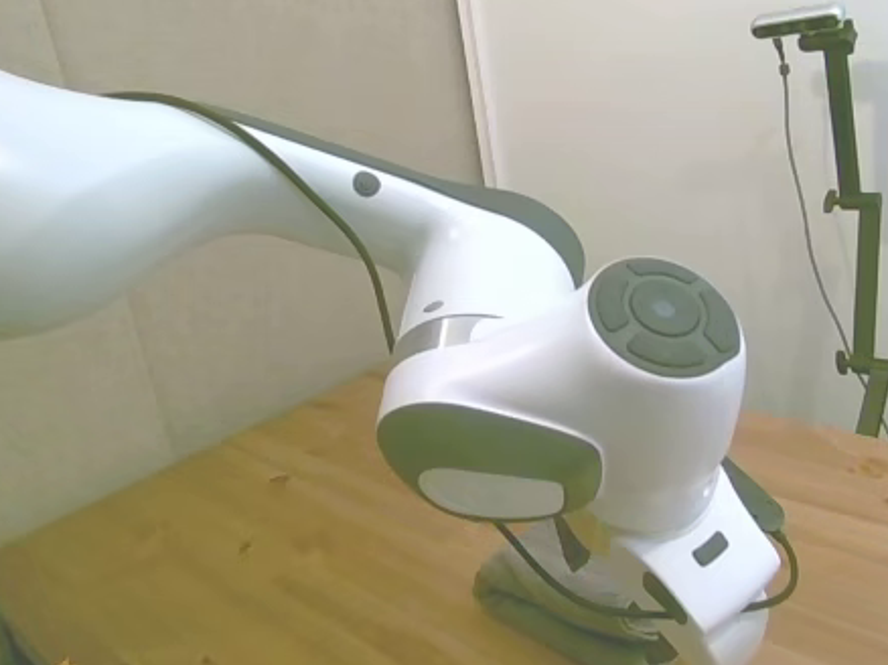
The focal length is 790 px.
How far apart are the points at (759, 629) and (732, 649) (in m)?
0.02
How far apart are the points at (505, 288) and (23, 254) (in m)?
0.20
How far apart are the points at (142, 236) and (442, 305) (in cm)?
13.8
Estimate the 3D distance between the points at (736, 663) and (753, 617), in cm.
3.3
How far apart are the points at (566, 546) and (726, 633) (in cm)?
18.8
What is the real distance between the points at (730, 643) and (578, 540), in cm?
17.1
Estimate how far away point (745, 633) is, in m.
0.43
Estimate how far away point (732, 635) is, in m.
0.43
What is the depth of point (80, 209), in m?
0.31
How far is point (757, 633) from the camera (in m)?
0.44
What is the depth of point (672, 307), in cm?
35.1
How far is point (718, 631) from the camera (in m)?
0.43
